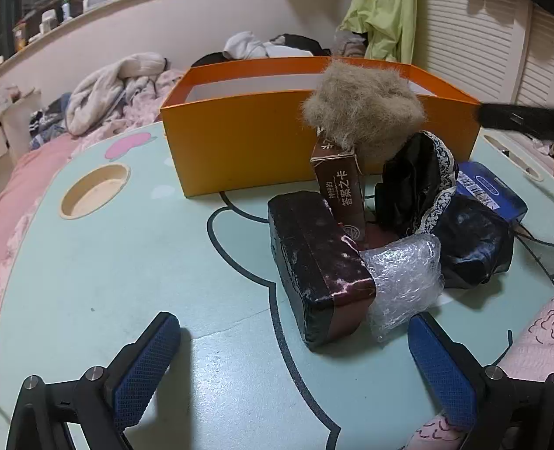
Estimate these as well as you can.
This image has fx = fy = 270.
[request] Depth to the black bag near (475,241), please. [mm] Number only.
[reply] 96
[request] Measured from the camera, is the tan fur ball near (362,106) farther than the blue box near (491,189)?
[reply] no
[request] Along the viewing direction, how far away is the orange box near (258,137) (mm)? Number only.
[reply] 158
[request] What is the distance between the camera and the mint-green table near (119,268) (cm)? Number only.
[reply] 14.2
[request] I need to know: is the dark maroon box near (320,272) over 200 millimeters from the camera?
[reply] no
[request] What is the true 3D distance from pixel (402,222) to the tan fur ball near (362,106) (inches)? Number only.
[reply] 2.5
